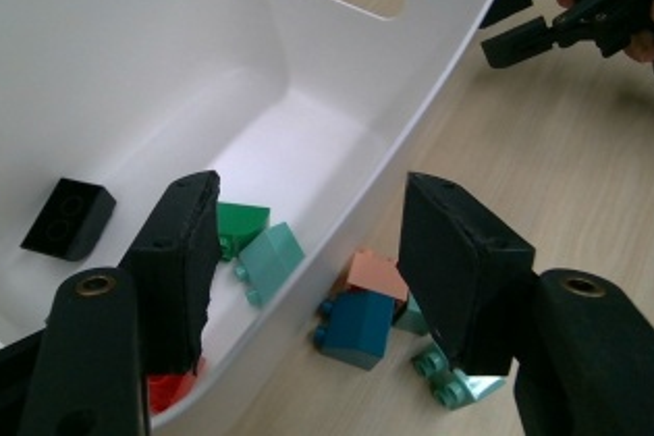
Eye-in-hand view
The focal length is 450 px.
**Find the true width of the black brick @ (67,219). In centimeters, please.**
About 3.6 centimeters

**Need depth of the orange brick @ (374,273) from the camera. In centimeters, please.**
About 24.1 centimeters

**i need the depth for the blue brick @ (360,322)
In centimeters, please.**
About 22.7 centimeters

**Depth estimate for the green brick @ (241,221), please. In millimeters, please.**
About 257 millimeters

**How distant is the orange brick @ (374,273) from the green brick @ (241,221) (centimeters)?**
About 7.9 centimeters

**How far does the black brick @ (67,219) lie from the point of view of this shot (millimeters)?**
About 258 millimeters

